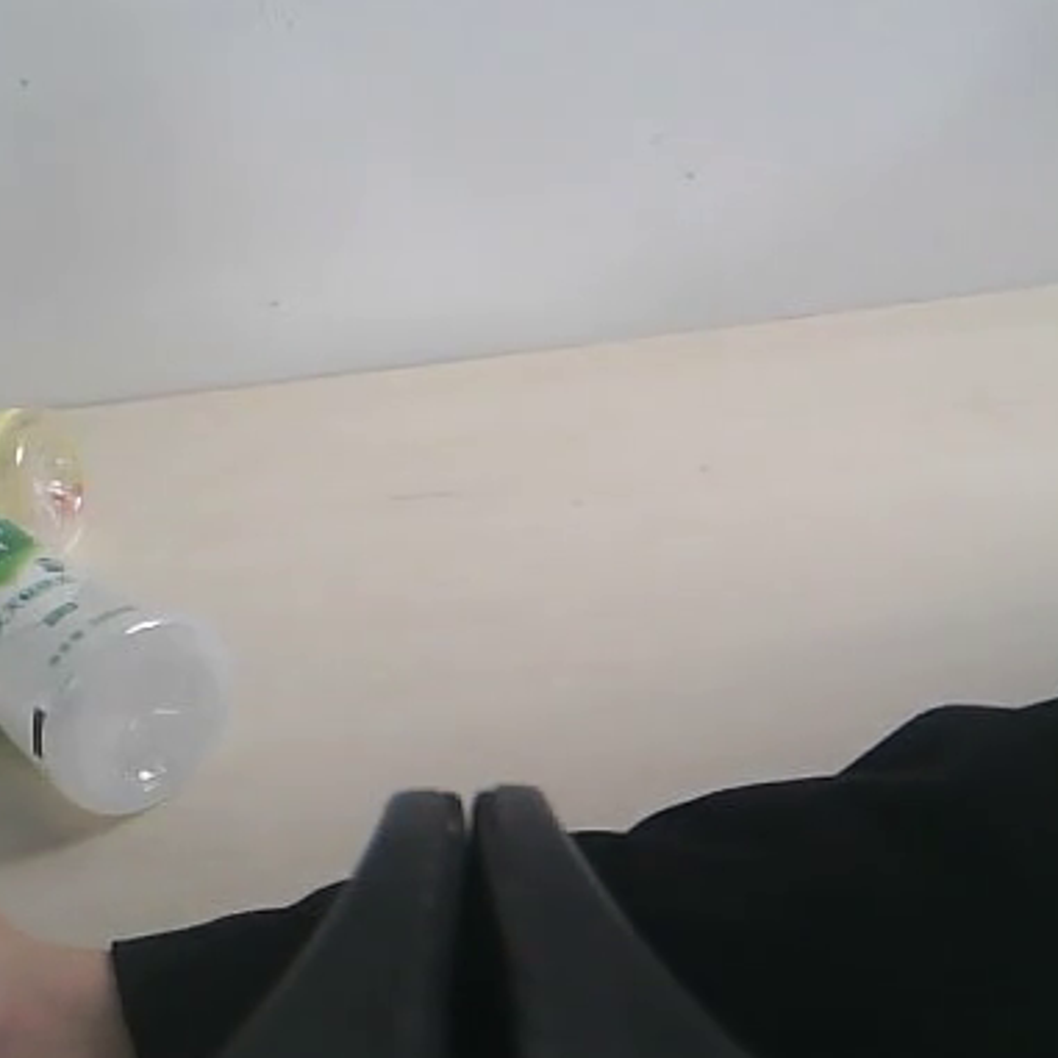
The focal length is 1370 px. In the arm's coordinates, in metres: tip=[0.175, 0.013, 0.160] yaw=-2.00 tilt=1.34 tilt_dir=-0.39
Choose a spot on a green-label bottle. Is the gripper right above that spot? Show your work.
Green-label bottle: pixel (43, 651)
Spot straight below the gripper: below the image
Error right in the image ≈ -0.135 m
Error up in the image ≈ 0.221 m
Image right, in the arm's axes = (cos(yaw), sin(yaw)) = (cos(-2.00), sin(-2.00)) = (-0.416, -0.909)
Image up, in the arm's axes = (-sin(yaw), cos(yaw)) = (0.909, -0.416)
Move = error right × image right + error up × image up = -0.135 × (-0.416, -0.909) + 0.221 × (0.909, -0.416) = (0.257, 0.031) m
Target = tip + move = (0.175, 0.013) + (0.257, 0.031) = (0.432, 0.044) m
Length of the move = √(0.257² + 0.031²) = 0.259 m
Lined up (within 0.02 m)? 0.259 ≥ 0.02, so no
